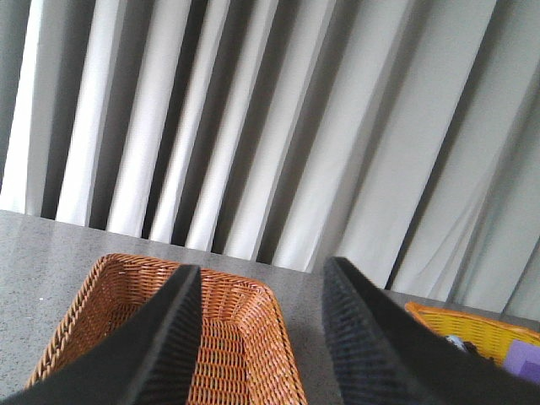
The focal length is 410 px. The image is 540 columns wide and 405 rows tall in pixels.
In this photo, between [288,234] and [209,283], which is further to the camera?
[288,234]

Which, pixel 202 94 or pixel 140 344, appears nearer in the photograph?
pixel 140 344

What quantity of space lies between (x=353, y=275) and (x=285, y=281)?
0.696 m

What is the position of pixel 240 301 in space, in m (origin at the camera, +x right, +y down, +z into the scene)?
(-0.042, 0.169, 0.595)

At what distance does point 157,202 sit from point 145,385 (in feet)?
2.516

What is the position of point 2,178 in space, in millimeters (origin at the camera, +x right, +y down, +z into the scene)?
(-474, -10, 737)

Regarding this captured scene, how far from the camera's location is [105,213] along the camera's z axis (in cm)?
81.8

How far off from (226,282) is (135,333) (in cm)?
52.6

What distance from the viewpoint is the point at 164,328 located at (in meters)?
0.079

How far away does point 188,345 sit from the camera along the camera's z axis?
9.7 cm

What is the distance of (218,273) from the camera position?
1.950ft

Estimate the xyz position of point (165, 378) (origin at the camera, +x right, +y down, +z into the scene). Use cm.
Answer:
(-1.9, 3.6, 7.7)

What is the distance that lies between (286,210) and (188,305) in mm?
755

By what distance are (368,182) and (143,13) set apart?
1.741 ft

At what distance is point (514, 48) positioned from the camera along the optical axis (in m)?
0.793

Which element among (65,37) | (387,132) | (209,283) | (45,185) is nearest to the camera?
(209,283)

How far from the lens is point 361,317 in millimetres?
85

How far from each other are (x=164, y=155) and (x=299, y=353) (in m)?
0.427

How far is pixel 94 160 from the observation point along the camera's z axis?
740 mm

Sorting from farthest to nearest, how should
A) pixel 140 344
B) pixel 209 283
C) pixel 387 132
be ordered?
pixel 387 132
pixel 209 283
pixel 140 344

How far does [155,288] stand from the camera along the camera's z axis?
1.869ft

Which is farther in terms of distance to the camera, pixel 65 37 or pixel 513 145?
pixel 513 145

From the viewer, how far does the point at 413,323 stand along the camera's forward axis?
8.2 cm
